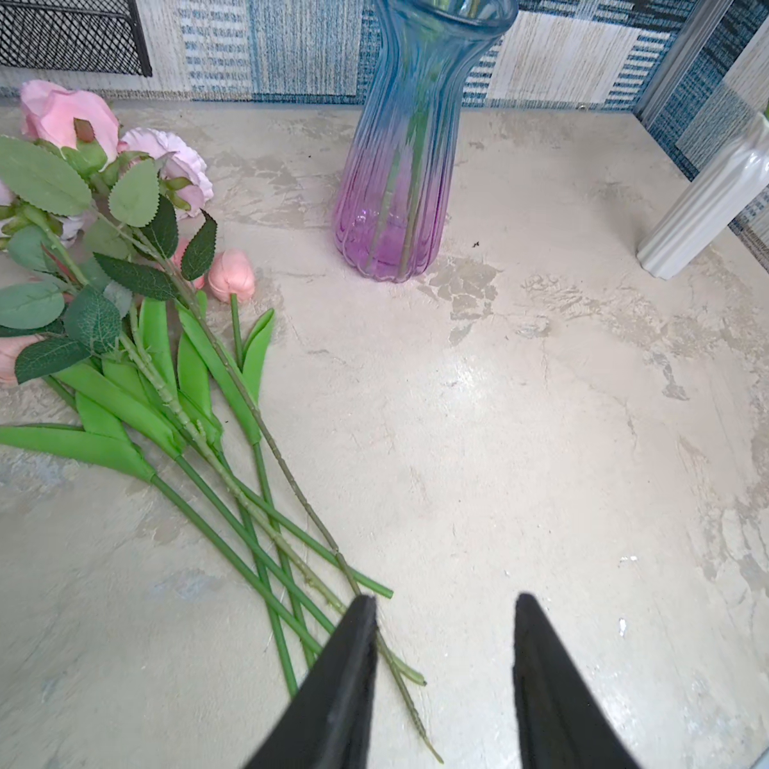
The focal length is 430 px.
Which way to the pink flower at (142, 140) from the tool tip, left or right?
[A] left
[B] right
[A] left
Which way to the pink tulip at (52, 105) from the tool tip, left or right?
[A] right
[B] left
[B] left
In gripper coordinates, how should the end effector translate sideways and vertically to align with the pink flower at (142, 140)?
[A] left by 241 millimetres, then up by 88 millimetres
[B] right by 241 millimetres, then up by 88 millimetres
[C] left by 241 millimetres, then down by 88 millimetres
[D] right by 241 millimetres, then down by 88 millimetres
[A] left by 241 millimetres, then up by 88 millimetres
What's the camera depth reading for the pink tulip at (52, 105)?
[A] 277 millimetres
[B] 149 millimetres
[A] 277 millimetres
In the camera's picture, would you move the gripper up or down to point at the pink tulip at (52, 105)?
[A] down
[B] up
[B] up
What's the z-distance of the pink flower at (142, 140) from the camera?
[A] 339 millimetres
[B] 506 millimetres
[A] 339 millimetres
